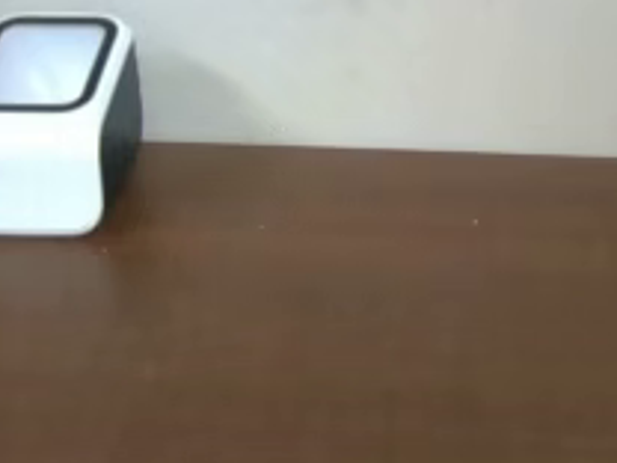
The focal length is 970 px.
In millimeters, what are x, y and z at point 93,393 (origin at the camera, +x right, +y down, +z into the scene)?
(-88, 68, 413)

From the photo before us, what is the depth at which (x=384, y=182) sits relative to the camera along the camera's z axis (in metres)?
0.58

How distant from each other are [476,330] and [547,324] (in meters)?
0.03

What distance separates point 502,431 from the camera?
0.37m

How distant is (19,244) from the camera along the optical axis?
1.753 feet

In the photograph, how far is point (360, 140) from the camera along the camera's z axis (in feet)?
2.07

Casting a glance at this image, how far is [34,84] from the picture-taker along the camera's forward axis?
0.55 meters

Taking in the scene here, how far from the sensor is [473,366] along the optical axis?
0.41 m

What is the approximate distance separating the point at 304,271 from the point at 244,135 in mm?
175

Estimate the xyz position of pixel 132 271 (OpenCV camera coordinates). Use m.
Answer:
(-0.087, 0.021, 0.502)

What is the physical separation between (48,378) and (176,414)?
0.06 m

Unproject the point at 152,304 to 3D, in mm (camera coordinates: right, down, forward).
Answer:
(-73, 35, 474)

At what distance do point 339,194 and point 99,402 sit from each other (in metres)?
0.22

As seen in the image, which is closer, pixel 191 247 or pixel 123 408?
pixel 123 408

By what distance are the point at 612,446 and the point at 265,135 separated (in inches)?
13.62

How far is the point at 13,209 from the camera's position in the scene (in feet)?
1.75

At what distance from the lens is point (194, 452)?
1.232 feet

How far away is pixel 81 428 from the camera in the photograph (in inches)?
15.49

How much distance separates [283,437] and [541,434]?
4.00 inches
